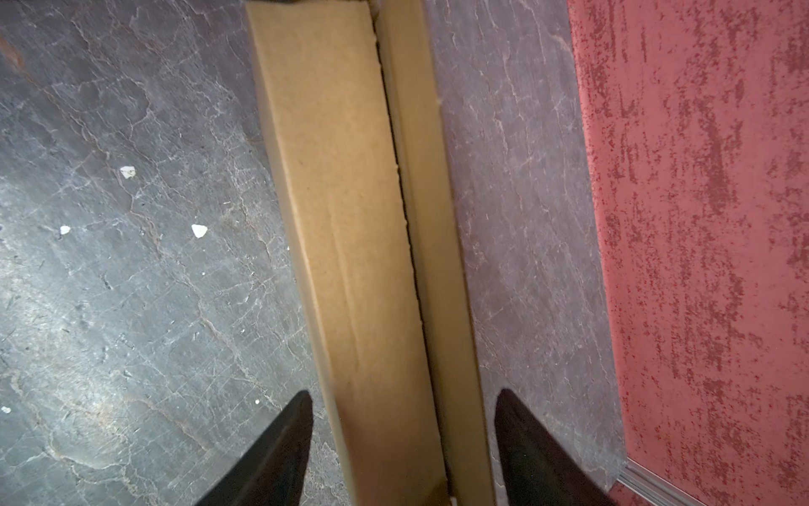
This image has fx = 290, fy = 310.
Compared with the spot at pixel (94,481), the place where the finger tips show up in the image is higher.
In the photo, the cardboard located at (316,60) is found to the left of the gripper.
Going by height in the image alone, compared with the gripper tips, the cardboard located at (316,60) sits higher.
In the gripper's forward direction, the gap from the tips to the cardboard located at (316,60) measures 4.4 cm.
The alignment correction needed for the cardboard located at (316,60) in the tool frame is 2.5 cm left and 9.6 cm up.
